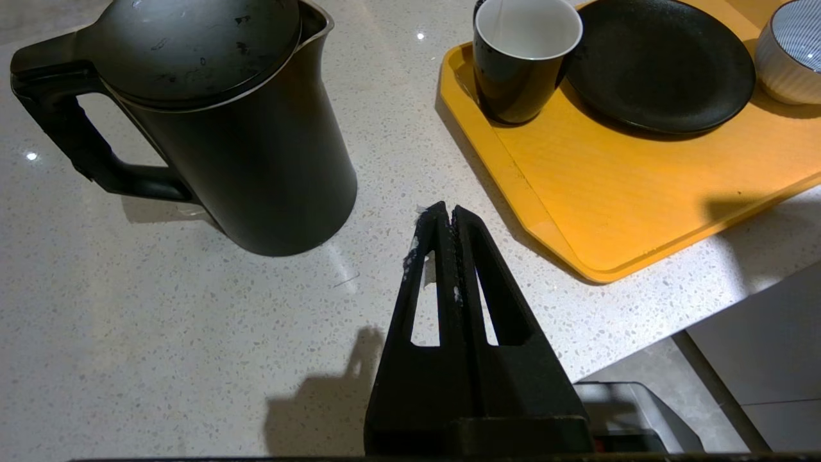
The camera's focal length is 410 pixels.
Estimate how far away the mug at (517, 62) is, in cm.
35.9
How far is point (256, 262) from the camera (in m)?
0.370
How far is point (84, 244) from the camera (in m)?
0.381
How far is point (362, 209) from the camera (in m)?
0.390
